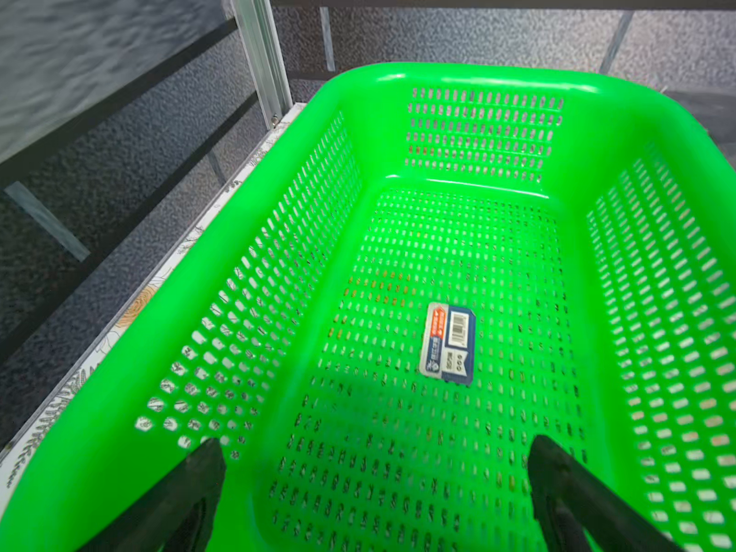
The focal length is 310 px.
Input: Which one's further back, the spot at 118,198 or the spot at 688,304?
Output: the spot at 118,198
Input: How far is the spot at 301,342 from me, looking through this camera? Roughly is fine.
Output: 22 cm
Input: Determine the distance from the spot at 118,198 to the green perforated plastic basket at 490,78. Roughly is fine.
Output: 35 cm
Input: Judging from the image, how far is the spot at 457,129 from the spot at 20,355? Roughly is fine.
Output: 40 cm
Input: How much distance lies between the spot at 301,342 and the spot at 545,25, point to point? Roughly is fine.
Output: 43 cm
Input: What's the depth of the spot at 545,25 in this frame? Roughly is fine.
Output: 35 cm
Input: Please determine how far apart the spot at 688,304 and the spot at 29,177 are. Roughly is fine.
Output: 43 cm
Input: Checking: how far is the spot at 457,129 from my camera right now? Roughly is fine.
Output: 29 cm
